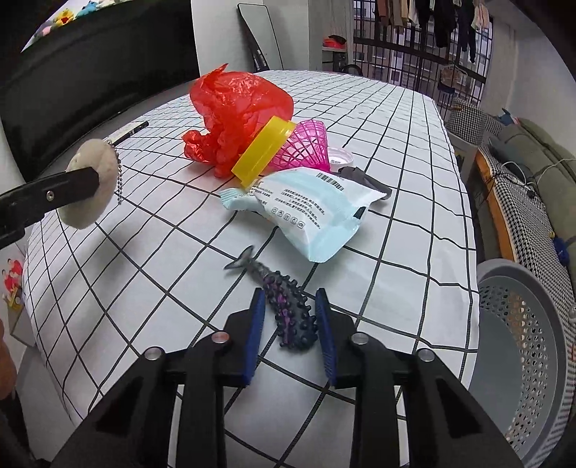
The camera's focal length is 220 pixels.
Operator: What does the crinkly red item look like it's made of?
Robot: thin plastic
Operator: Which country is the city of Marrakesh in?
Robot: Morocco
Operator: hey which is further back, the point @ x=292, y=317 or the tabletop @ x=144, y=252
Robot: The tabletop
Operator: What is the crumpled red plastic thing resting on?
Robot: the white table with black grid lines
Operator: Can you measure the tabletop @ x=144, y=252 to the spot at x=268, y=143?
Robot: About 13.2 centimeters
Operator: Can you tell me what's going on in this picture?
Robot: Black gripper fingers reach toward a small dark bumpy object on a white table with a black grid, where a crumpled red plastic bag and other colourful items are also lying.
